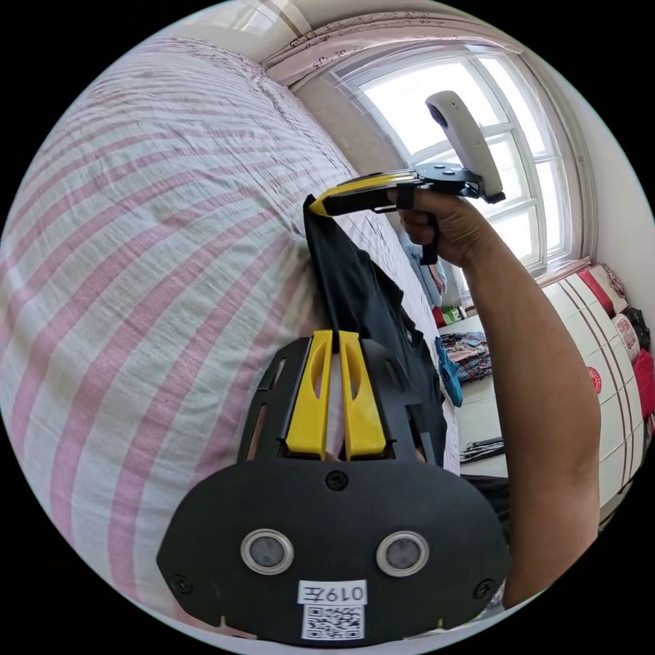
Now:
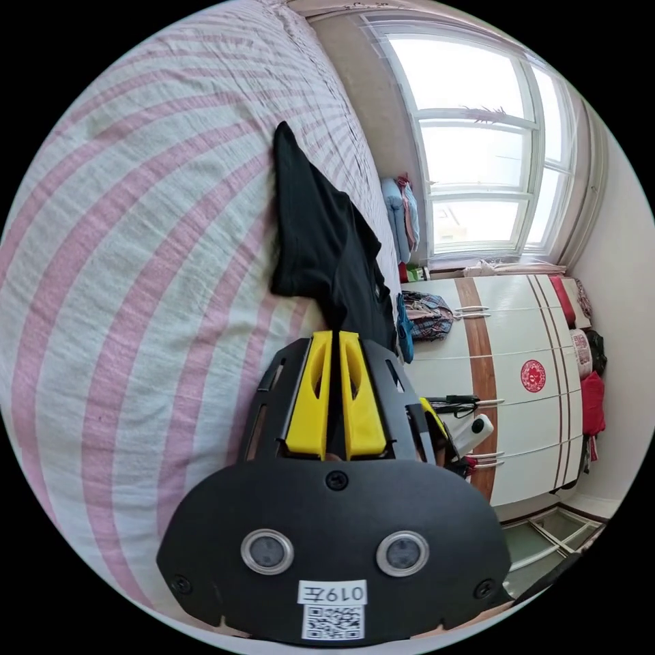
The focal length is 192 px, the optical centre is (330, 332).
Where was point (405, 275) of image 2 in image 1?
[442, 319]
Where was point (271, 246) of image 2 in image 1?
[299, 302]
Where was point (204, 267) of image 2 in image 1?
[250, 316]
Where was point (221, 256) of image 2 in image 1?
[262, 309]
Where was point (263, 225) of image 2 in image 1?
[291, 286]
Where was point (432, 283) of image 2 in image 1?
[470, 320]
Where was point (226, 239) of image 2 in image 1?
[264, 297]
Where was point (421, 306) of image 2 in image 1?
[464, 345]
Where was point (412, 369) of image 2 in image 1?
[464, 413]
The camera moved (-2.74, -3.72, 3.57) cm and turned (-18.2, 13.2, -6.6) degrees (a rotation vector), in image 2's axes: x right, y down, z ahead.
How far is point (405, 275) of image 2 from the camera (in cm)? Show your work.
In image 1: (442, 319)
Lens distortion: too large to triangulate
Depth ~ 305.9 cm
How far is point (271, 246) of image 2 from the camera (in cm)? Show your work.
In image 1: (299, 302)
Lens distortion: too large to triangulate
Depth ~ 18.6 cm
